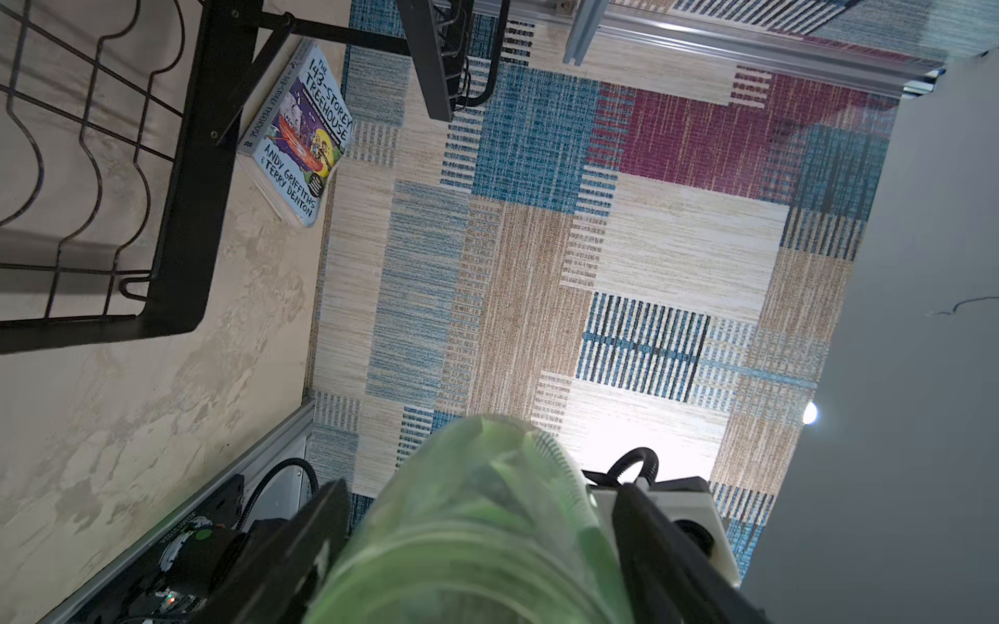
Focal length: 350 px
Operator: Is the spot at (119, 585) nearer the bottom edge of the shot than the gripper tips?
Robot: yes
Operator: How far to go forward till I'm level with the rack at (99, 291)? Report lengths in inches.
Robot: 7.0 inches
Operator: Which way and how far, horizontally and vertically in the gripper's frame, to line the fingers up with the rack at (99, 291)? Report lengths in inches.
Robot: 11.5 inches to the left, then 0.9 inches down
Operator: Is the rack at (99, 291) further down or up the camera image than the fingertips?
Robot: up
